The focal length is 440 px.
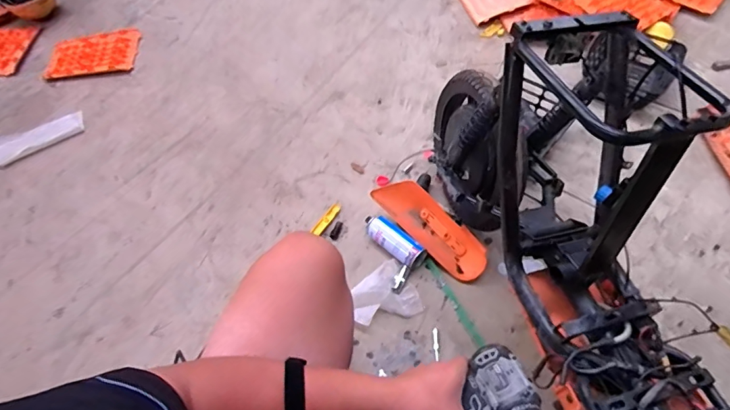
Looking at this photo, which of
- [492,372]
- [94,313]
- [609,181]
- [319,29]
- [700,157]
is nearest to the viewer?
[492,372]

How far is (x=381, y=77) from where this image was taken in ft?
5.701

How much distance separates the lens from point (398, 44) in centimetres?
188.4

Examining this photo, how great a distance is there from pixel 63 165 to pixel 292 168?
2.347 feet

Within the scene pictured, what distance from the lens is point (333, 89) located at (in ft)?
5.503

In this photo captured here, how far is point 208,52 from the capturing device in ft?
5.679

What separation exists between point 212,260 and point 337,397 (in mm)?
829

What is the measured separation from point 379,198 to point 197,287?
1.746 ft

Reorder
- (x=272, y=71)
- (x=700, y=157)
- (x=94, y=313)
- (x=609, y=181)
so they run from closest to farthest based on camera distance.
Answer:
(x=609, y=181)
(x=94, y=313)
(x=700, y=157)
(x=272, y=71)

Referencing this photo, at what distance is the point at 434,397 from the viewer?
48.8 cm

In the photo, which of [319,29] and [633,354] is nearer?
[633,354]

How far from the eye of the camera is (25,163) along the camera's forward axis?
139.5 centimetres

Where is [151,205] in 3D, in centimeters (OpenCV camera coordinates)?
(-62.8, 0.3, 130.5)

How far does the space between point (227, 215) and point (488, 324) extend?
0.791m

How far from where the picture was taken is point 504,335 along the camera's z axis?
1.040 metres

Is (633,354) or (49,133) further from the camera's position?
(49,133)

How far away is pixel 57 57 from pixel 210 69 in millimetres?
579

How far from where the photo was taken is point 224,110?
5.172 ft

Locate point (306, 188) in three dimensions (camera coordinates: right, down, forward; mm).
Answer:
(-176, -49, 1338)

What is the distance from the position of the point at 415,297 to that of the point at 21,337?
3.144 ft

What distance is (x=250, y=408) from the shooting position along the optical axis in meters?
0.438

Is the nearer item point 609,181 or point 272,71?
point 609,181

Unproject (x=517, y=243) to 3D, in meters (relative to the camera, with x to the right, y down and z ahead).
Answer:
(0.282, 0.071, 0.817)
